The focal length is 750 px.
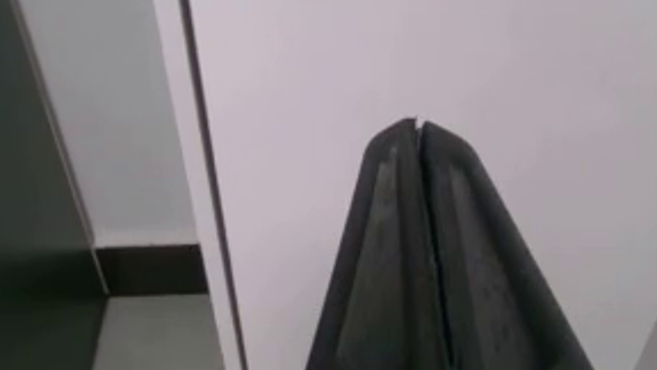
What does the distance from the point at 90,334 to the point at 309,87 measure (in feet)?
1.576

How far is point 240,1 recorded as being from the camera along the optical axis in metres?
0.267

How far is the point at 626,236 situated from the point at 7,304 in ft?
1.324

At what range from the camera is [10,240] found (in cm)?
52.8

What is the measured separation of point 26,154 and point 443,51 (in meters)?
0.379

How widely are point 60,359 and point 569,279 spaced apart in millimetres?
421

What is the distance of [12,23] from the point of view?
1.766 ft

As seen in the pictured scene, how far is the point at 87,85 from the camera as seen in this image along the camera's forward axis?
600 millimetres

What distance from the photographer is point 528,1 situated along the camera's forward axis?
0.275m

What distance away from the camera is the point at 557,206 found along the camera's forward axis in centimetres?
34.7

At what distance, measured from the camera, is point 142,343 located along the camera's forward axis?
2.305 ft

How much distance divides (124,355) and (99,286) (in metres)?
0.071

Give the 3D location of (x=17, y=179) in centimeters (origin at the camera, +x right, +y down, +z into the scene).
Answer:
(-22.3, -0.4, 54.2)

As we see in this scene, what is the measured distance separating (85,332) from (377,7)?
0.507 m

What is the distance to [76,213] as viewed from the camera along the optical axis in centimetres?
66.8

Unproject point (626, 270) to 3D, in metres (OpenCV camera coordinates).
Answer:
(0.154, 0.045, 0.381)

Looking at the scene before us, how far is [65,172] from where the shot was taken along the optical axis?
0.634m

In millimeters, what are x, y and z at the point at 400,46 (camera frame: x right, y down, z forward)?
(27, -53, 285)
